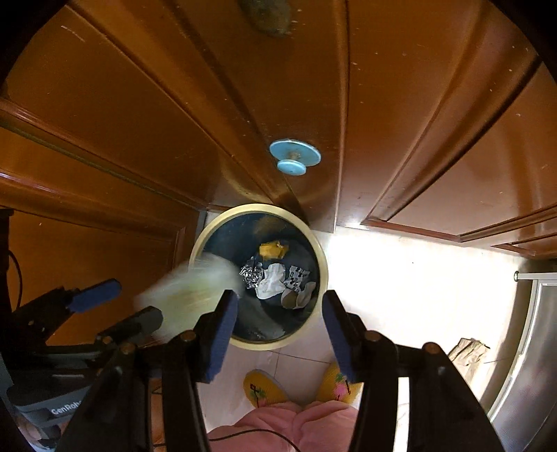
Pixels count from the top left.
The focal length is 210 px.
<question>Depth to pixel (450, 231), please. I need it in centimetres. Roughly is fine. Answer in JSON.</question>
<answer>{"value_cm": 32}</answer>
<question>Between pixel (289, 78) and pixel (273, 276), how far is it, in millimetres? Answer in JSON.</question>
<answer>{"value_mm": 498}</answer>
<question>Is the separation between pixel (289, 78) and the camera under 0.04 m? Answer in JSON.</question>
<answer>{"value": false}</answer>
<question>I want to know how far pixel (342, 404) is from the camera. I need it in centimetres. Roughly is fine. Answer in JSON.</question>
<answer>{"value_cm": 38}</answer>
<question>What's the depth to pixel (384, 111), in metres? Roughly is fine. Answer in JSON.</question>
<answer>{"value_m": 0.09}</answer>
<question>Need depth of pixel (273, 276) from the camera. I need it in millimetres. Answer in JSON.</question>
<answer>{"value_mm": 543}</answer>
